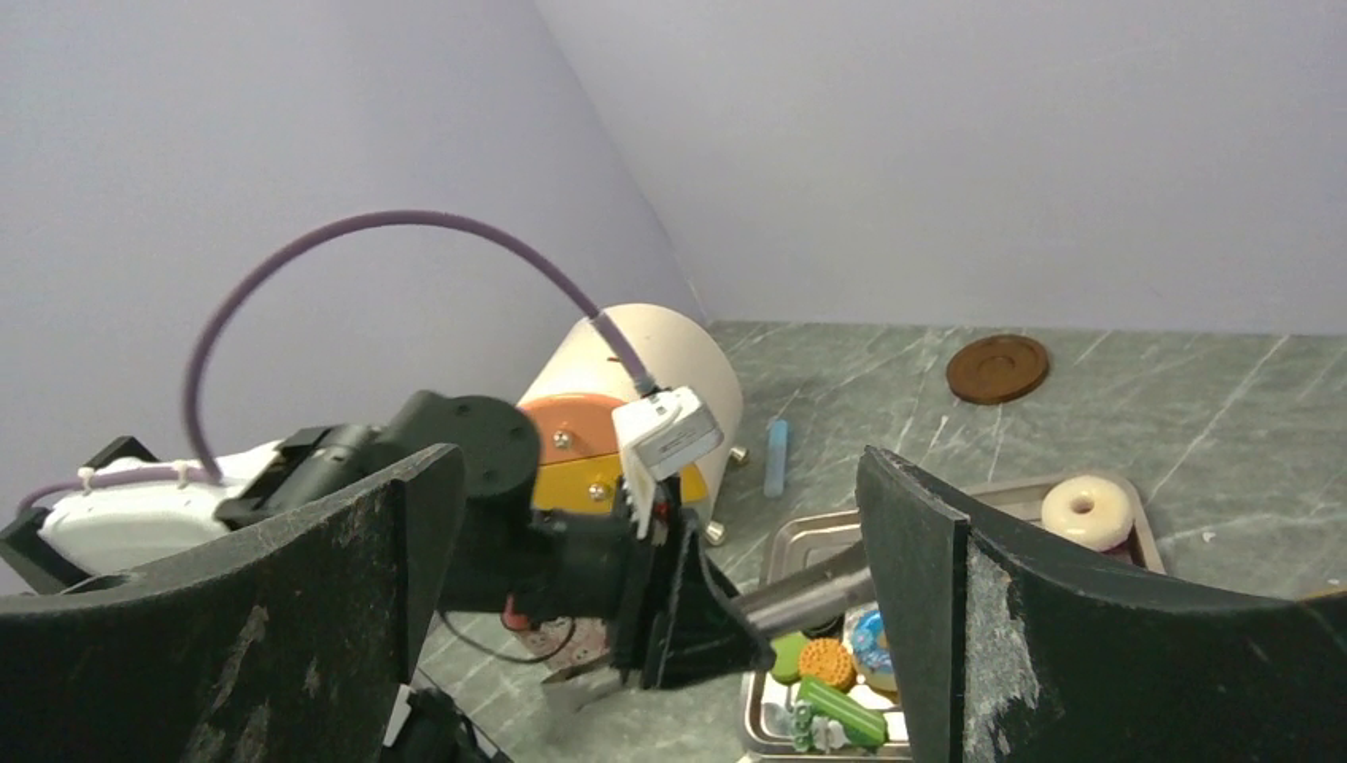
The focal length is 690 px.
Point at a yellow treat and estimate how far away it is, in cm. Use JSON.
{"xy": [825, 658], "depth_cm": 59.9}
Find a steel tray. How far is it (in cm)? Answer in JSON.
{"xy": [810, 539], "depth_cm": 73.1}
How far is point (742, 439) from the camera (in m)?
0.92
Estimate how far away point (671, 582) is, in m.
0.35
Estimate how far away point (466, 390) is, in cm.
93.9
